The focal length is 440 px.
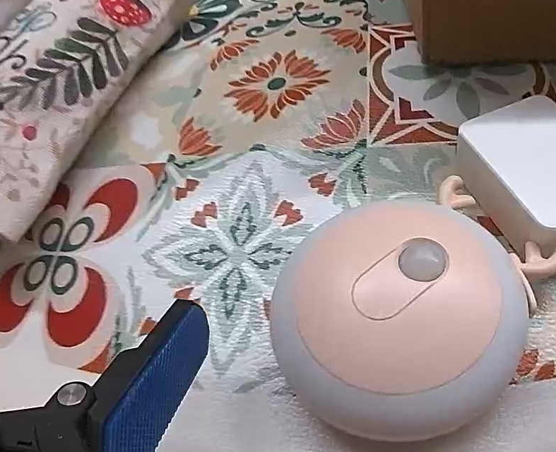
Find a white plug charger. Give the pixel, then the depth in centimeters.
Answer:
(540, 177), 11.6 centimeters

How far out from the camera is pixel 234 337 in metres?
0.139

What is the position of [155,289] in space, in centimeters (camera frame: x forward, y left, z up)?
(15.7, 4.7, -2.4)

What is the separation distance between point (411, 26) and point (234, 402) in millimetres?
206

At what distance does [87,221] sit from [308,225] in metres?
0.105

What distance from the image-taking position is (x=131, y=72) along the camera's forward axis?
0.228 m

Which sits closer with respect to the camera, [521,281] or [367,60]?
[521,281]

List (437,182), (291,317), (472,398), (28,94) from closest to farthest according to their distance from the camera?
(472,398) < (291,317) < (437,182) < (28,94)

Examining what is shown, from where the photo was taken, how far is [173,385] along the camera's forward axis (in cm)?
9.9

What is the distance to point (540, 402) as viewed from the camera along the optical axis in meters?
0.100

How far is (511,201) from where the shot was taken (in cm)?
11.8

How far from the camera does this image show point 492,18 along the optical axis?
0.515 ft

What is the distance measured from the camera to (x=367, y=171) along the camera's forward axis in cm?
16.4

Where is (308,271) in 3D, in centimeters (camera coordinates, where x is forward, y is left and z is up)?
(11.3, -0.8, -1.2)

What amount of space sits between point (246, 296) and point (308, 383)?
5.0cm

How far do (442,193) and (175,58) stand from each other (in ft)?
0.633

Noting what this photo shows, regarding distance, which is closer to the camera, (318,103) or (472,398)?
(472,398)

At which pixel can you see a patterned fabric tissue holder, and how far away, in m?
(39,82), 0.181 m

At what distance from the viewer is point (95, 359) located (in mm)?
147
